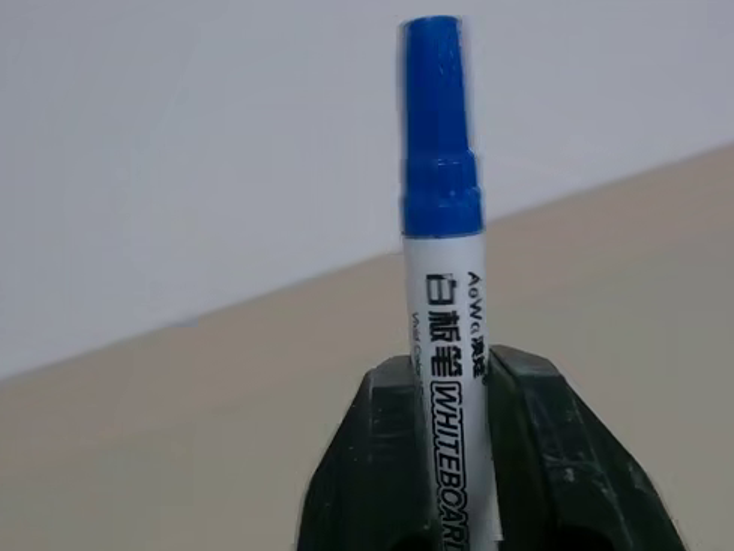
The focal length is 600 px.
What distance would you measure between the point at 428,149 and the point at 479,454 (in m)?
0.046

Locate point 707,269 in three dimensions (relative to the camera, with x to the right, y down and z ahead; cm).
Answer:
(24.4, -0.4, 41.4)

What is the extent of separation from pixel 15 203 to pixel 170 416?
0.262m

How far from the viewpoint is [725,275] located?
15.72 inches

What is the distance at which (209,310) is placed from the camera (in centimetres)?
57.7

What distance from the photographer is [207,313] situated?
51.8cm

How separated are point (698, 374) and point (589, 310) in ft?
0.313

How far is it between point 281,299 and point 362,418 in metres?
0.444

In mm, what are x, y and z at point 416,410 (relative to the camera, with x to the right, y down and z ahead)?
(6, 18, 75)

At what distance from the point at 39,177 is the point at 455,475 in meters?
0.531

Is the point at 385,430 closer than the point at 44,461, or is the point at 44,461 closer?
the point at 385,430

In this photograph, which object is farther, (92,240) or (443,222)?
(92,240)

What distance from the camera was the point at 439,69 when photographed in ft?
0.273

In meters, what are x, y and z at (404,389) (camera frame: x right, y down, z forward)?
(0.005, 0.016, 0.080)

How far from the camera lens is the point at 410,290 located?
8.9cm

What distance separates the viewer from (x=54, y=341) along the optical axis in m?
0.564

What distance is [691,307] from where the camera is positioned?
14.71 inches

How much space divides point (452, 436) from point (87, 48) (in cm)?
51.5

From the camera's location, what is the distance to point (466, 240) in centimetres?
8.5

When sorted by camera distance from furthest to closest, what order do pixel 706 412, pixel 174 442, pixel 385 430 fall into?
pixel 174 442
pixel 706 412
pixel 385 430

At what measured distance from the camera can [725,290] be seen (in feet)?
1.257

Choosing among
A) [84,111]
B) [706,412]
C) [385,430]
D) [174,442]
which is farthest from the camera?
[84,111]

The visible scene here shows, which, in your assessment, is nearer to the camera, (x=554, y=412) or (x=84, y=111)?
(x=554, y=412)
